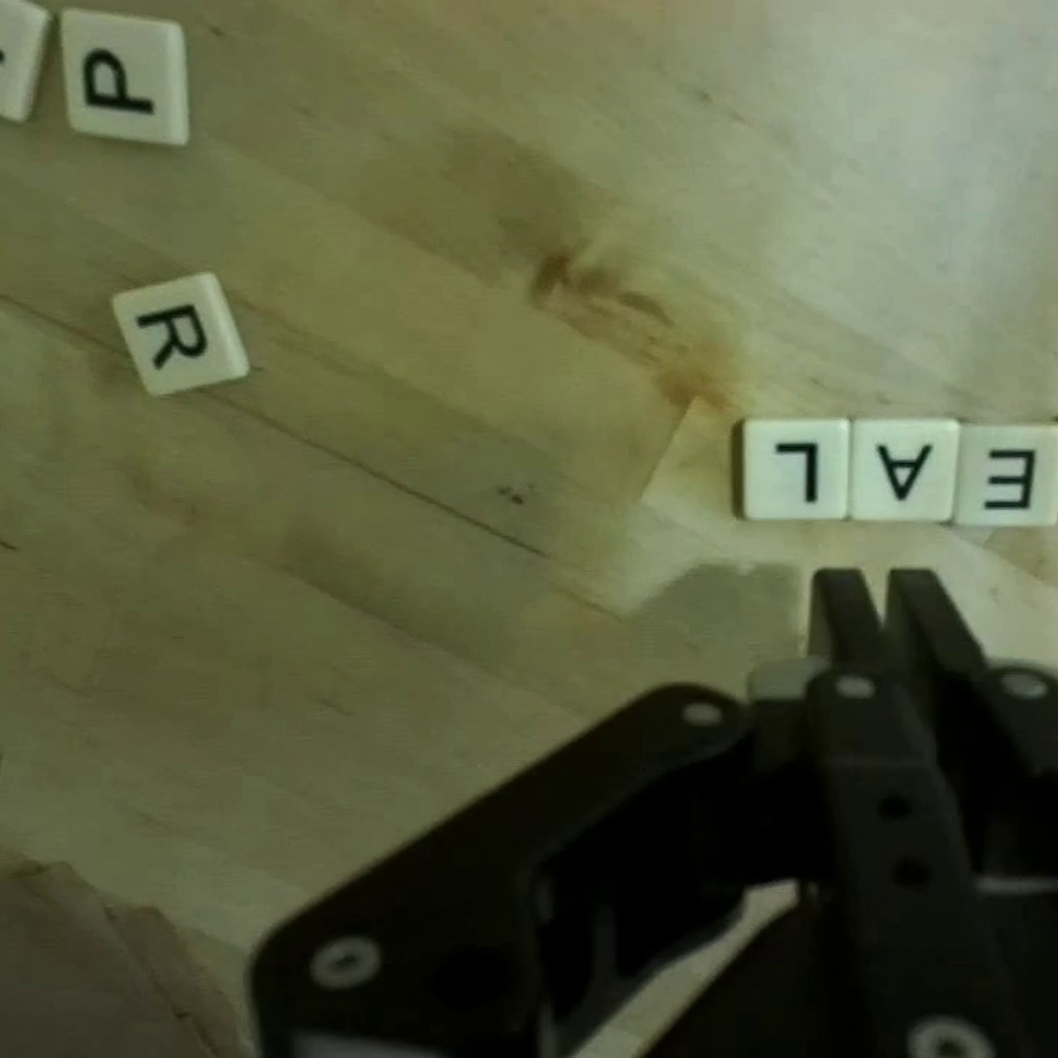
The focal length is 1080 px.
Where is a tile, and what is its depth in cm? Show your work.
Pixel: (127, 60)
Edges: (63, 77), (187, 77)
Span in the image = 187 - 63 = 124 px
Physical span ≈ 2.0 cm
Distance = focal length * physical span / span in the image = 1080 * 2.0 / 124 = 17.4 cm
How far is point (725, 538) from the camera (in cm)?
20.3
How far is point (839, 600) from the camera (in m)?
0.155
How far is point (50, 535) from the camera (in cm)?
21.1
